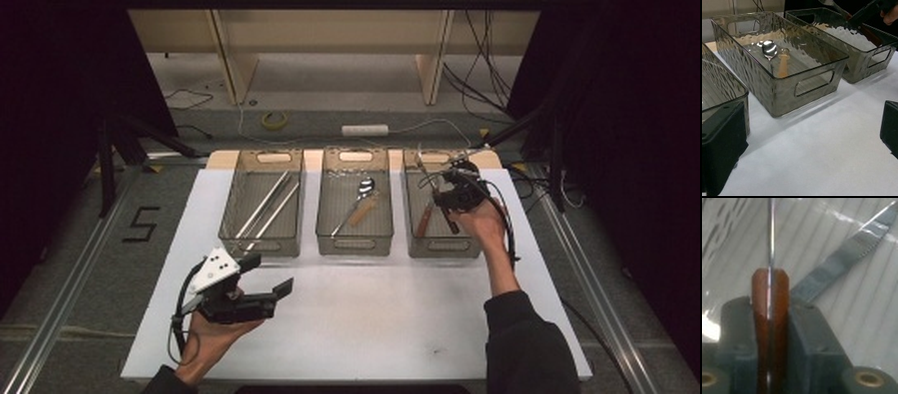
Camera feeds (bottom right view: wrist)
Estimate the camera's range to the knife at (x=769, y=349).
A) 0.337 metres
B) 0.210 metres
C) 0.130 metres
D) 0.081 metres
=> D
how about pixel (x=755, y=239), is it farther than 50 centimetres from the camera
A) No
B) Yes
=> A
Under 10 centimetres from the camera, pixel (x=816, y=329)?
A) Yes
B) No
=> A
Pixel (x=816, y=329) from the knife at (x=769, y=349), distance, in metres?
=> 0.013 metres
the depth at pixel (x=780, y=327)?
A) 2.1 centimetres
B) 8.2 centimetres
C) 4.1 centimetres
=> B
